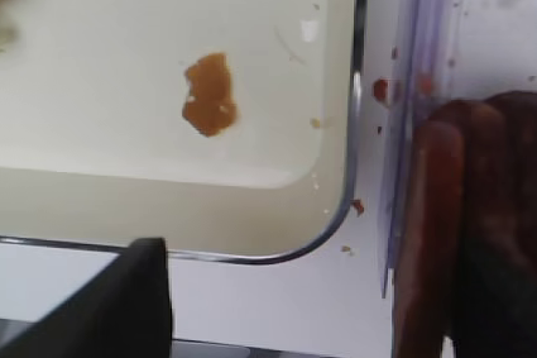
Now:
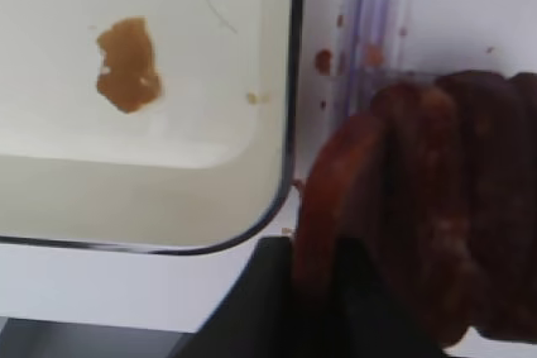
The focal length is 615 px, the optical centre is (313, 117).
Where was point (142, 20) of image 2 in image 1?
[223, 55]
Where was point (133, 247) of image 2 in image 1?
[211, 255]
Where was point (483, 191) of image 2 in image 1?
[527, 196]
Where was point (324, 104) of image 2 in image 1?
[380, 129]
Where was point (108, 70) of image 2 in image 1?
[192, 98]
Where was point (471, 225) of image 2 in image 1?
[517, 226]
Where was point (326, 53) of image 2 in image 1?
[383, 82]
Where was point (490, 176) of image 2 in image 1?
[533, 183]
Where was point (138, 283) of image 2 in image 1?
[208, 298]
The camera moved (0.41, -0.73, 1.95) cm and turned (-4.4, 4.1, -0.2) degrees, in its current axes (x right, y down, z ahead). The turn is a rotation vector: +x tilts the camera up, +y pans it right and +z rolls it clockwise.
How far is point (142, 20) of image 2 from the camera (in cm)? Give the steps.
Match in image 1: (223, 55)
Lens distortion: small
Corrected for the turn = (223, 55) rotated by (4.4, -4.1, 0.2) degrees = (177, 5)
Shift in x = 177 − 142 = 35 px
Pixels from centre = 177 − 313 = -136 px
Depth = (focal length × move right − pixels from centre × move ahead) ÷ shift = (615 × 0.41 − (-136) × 1.95) ÷ 35 = (252.15 − (-265.2)) ÷ 35 = 517.35 ÷ 35 = 14.8 cm
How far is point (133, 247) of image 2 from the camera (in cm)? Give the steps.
Match in image 1: (211, 255)
Lens distortion: small
Corrected for the turn = (211, 255) rotated by (4.4, -4.1, 0.2) degrees = (167, 207)
Shift in y = 207 − 247 = -40 px
Pixels from centre = 207 − 117 = 90 px
Depth = (focal length × move down − pixels from centre × move ahead) ÷ shift = (615 × (-0.73) − 90 × 1.95) ÷ (-40) = (-448.95 − 175.5) ÷ (-40) = -624.45 ÷ (-40) = 15.6 cm
